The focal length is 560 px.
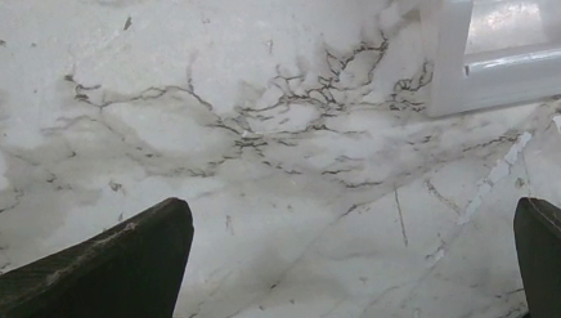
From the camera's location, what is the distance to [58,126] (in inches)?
10.77

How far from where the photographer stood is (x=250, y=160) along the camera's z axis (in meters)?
0.273

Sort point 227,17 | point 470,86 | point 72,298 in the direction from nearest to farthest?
point 72,298 < point 470,86 < point 227,17

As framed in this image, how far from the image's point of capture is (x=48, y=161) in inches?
10.82

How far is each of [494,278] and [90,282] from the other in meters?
0.227

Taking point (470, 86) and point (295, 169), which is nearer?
point (470, 86)

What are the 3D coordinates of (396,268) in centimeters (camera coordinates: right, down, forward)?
(5.9, 5.5, 27.6)

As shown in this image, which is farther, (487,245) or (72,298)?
(487,245)

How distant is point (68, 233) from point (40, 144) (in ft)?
0.139

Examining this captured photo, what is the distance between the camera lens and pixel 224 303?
278 millimetres

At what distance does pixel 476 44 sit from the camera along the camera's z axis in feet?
0.870

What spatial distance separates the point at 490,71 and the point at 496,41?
0.155ft

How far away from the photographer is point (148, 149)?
27.3 cm

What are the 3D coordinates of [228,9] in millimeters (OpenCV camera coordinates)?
(-23, -70, 268)

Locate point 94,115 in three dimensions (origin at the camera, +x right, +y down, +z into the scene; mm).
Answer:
(-83, -20, 273)

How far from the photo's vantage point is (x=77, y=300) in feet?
0.325

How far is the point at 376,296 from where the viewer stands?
277 mm

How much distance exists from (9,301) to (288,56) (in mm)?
198

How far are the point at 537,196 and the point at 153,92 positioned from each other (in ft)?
0.644

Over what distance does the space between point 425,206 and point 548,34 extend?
0.109 m

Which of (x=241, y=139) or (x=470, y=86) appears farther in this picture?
(x=241, y=139)

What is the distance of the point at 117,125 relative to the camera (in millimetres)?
273

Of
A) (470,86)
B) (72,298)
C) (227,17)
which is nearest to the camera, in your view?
(72,298)
